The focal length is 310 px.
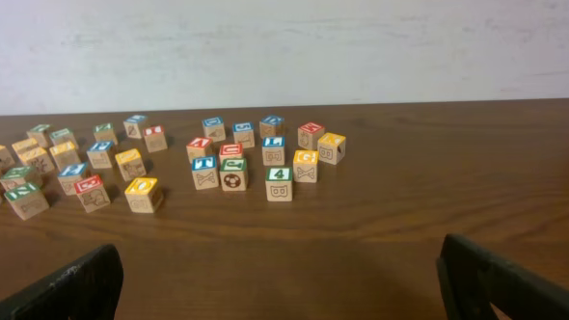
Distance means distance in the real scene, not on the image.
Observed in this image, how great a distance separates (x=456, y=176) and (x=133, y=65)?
57.9cm

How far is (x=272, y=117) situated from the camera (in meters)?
0.504

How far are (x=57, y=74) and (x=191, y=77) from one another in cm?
27.3

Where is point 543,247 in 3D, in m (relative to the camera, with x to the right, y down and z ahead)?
(0.248, 0.084, 0.308)

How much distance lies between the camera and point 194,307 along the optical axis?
0.265 m

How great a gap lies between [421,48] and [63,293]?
617 millimetres

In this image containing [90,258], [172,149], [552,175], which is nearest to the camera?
[90,258]

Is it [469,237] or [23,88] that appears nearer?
[469,237]

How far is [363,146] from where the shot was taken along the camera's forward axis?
0.481 meters

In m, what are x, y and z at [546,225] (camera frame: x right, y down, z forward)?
(0.271, 0.067, 0.332)

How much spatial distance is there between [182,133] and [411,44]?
43.3 cm

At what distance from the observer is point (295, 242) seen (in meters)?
0.323

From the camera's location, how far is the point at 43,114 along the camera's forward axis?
64.7cm

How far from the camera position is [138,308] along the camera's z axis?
264 mm

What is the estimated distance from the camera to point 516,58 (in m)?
0.565

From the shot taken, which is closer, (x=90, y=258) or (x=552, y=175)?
(x=90, y=258)

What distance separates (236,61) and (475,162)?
0.423 metres

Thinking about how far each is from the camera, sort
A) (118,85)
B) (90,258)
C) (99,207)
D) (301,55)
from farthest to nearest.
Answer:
(118,85) → (301,55) → (99,207) → (90,258)

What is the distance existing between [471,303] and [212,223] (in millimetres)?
297

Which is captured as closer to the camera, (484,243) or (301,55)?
(484,243)

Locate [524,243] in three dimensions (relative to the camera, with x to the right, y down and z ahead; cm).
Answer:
(23.3, 8.1, 31.2)

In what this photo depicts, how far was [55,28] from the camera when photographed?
55.4 cm

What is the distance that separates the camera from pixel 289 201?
376 millimetres
